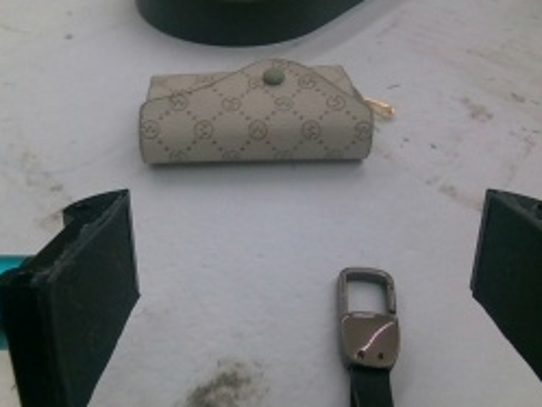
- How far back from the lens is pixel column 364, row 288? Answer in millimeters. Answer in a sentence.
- Looking through the camera, pixel column 364, row 288 is about 187mm away.
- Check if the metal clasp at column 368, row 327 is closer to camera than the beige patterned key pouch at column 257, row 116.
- Yep
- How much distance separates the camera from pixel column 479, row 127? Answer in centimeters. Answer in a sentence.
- In camera coordinates, pixel column 479, row 127 has a depth of 25.9cm.
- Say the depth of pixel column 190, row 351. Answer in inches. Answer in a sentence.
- The depth of pixel column 190, row 351 is 6.6in.
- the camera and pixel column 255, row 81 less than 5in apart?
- Nope
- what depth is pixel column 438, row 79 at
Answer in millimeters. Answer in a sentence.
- The distance between the lens and pixel column 438, row 79 is 291mm.
